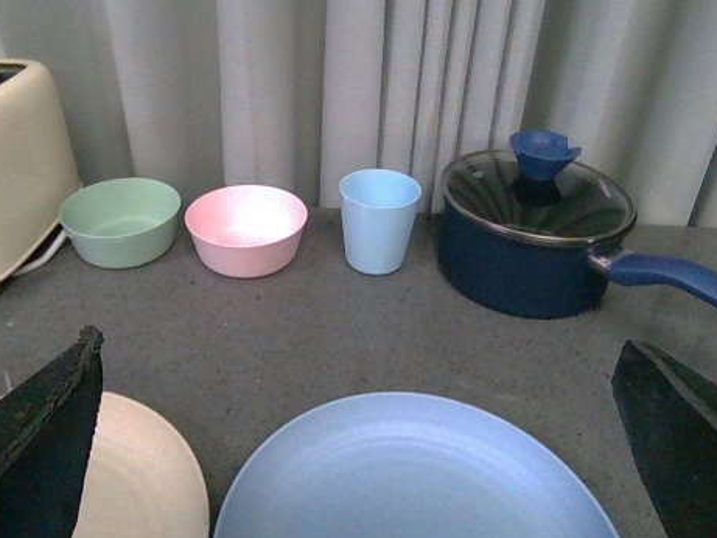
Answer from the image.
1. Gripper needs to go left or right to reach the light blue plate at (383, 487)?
right
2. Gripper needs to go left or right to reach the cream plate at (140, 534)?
left
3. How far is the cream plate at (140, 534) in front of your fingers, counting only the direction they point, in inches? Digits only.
5.5
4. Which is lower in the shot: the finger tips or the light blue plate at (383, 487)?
the light blue plate at (383, 487)
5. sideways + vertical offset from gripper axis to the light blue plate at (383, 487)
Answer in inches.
1.7 to the right and 10.6 down
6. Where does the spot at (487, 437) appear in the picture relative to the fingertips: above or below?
below
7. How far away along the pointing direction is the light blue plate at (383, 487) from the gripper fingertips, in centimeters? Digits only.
17.4
